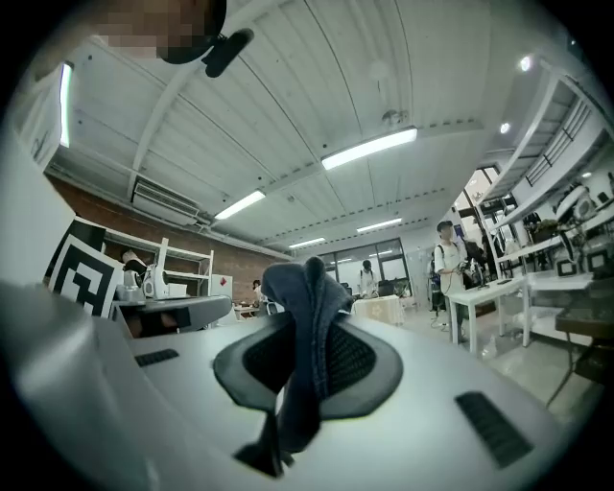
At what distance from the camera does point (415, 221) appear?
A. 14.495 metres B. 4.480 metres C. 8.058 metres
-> B. 4.480 metres
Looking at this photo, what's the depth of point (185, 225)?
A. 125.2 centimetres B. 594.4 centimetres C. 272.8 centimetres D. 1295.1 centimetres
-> C. 272.8 centimetres
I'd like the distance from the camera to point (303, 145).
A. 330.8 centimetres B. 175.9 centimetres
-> B. 175.9 centimetres
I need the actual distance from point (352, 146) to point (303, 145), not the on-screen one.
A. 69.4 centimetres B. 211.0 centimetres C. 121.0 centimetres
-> A. 69.4 centimetres
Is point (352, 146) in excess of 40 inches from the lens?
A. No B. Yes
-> B. Yes
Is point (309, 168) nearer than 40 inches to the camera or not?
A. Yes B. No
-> B. No
